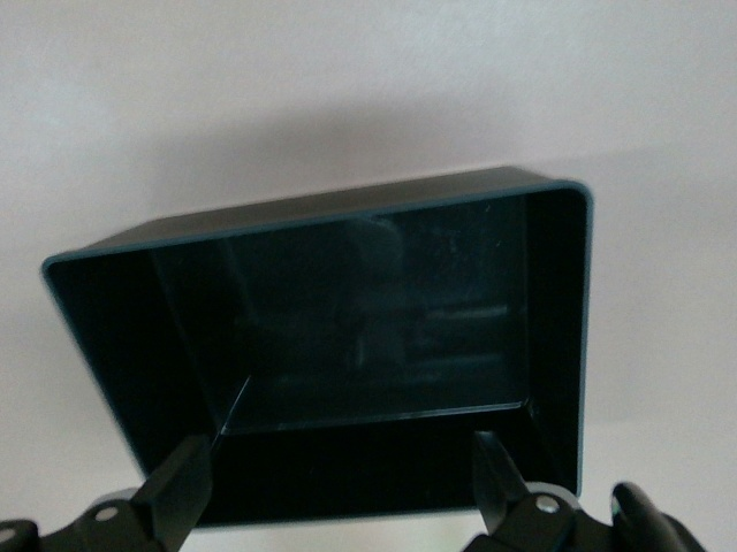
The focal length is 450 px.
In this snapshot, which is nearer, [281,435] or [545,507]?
[545,507]

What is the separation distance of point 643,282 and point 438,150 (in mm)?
200

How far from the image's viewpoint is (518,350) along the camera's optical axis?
38.7cm

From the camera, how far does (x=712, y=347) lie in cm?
37.9

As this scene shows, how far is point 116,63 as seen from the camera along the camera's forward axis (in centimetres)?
31.2

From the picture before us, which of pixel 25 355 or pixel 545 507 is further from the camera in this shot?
pixel 25 355

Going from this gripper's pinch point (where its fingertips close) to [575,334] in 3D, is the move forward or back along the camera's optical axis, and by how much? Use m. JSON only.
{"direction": "forward", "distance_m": 0.109}

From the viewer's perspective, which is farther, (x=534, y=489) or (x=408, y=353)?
(x=408, y=353)

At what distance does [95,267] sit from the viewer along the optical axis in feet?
1.019

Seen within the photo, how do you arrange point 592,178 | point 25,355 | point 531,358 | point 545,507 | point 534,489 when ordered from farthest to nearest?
point 25,355, point 531,358, point 592,178, point 534,489, point 545,507

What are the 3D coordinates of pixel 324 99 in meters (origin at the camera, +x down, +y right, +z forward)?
(-0.127, -0.034, 0.315)

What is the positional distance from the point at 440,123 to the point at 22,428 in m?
0.510

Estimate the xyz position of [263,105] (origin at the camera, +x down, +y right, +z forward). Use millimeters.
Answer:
(-124, -78, 319)

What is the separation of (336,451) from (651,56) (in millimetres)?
390

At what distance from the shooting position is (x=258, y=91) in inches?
12.40

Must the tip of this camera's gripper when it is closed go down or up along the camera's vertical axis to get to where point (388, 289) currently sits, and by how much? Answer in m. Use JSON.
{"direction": "up", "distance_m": 0.050}

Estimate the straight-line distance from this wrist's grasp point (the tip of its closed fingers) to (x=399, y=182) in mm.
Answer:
214

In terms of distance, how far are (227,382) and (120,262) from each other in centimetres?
14.9

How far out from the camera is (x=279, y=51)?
0.997 ft

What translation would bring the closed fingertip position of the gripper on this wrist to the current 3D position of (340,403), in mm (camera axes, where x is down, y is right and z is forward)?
(59, -19, 259)

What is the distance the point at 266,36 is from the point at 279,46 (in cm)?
1.0

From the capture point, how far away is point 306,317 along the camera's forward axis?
15.24 inches

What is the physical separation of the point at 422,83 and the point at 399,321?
0.620 feet

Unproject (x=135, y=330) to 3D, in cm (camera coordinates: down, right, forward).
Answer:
(4.1, -18.4, 34.6)

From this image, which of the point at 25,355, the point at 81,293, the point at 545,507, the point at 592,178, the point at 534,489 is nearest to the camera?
the point at 545,507

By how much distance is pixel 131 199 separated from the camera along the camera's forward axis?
353 mm

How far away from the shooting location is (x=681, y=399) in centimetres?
40.2
